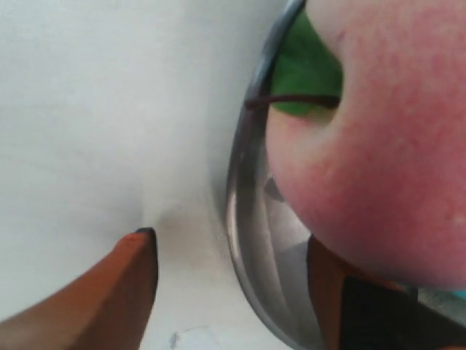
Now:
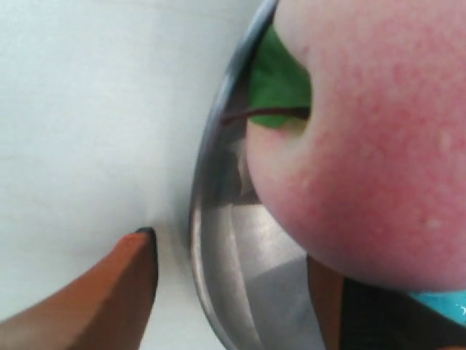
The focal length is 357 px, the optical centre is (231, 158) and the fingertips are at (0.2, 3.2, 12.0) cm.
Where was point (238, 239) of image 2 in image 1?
[269, 215]
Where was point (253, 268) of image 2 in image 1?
[281, 240]
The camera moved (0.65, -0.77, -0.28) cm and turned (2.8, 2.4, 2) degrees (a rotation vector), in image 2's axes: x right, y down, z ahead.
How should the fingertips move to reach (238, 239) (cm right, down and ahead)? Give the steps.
Match in image 1: (269, 215)
Lens distortion: small
Corrected for the turn = (269, 215) rotated by (-2.8, -2.4, -2) degrees = (256, 232)
Shift in x = 256 - 238 = 18 px
Pixels from centre = 256 - 231 = 25 px
Depth = (focal length * move right - pixels from centre * move ahead) / shift = (357 * 0.65 - 25 * (-0.28)) / 18 = (232.05 - (-7)) / 18 = 239.05 / 18 = 13.3 cm
Right of the camera = (x - centre x) * depth / focal length = (238 - 231) * 13.3 / 357 = 0.3 cm
Down from the camera = (y - centre y) * depth / focal length = (239 - 158) * 13.3 / 357 = 3.0 cm
Offset = (right, down, depth) - fingertips = (0.3, 3.0, 13.3) - (0.2, 3.2, 12.0) = (0.1, -0.2, 1.3) cm
If I closed now, would that point be between the fingertips? maybe
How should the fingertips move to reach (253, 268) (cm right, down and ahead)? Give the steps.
Match in image 1: (281, 240)
Lens distortion: small
Corrected for the turn = (281, 240) rotated by (-2.8, -2.4, -2) degrees = (270, 257)
Shift in x = 270 - 253 = 17 px
Pixels from centre = 270 - 231 = 39 px
Depth = (focal length * move right - pixels from centre * move ahead) / shift = (357 * 0.65 - 39 * (-0.28)) / 17 = (232.05 - (-10.92)) / 17 = 242.97 / 17 = 14.3 cm
Right of the camera = (x - centre x) * depth / focal length = (253 - 231) * 14.3 / 357 = 0.9 cm
Down from the camera = (y - centre y) * depth / focal length = (268 - 158) * 14.3 / 357 = 4.4 cm
Offset = (right, down, depth) - fingertips = (0.9, 4.4, 14.3) - (0.2, 3.2, 12.0) = (0.7, 1.2, 2.3) cm
If I closed now, would that point be between the fingertips? no
